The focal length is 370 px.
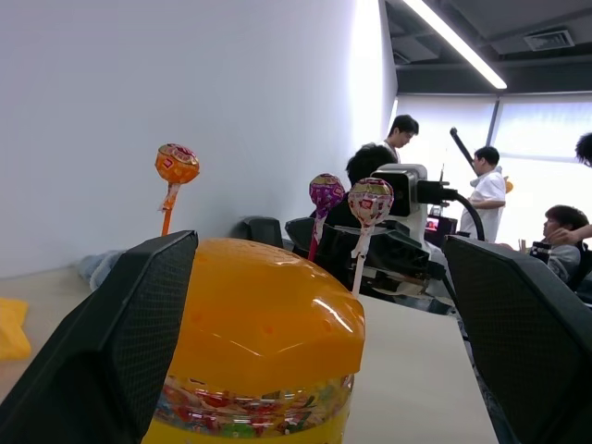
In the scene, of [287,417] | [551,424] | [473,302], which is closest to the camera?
[551,424]

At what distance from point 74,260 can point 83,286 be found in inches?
3.39

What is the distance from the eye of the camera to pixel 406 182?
313 millimetres

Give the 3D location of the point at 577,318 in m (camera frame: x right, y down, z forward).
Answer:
(0.047, 0.016, 0.060)

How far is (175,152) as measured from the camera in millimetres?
256

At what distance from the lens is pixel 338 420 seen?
0.617 ft

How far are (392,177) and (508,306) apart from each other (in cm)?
26.4

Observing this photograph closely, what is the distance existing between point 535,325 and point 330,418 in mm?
143

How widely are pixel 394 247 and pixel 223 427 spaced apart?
0.195 metres

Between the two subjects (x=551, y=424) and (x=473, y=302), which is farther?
(x=473, y=302)

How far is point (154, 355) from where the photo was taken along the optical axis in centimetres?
7.1

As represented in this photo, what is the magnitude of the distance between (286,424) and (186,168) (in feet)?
0.576

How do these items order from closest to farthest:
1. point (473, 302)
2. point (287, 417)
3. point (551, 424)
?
point (551, 424), point (473, 302), point (287, 417)

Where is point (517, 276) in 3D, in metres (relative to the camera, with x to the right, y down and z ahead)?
(0.042, 0.010, 0.069)

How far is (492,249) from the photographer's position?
80 mm

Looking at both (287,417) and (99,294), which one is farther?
(287,417)

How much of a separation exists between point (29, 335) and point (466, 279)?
564mm

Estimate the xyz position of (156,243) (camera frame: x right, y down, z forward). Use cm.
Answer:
(-3.2, 0.5, 8.3)

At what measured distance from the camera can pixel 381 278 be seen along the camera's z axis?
0.311 m

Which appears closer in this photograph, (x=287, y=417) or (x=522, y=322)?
(x=522, y=322)

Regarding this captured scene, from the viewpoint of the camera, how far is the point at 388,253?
303 millimetres

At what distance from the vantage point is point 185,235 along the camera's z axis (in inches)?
3.76

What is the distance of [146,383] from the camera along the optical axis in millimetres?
67
